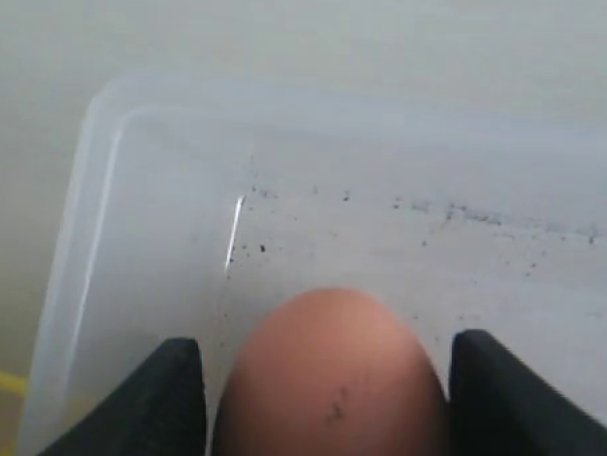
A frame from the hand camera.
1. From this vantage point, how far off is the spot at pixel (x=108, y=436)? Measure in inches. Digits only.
3.4
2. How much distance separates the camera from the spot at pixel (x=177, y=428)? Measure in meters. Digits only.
0.103
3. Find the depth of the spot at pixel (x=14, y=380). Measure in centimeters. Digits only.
12.9
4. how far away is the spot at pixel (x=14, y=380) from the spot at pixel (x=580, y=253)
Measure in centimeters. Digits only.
11.8
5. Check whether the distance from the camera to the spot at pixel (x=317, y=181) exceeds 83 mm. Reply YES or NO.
YES
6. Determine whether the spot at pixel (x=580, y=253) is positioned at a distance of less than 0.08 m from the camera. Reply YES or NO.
NO
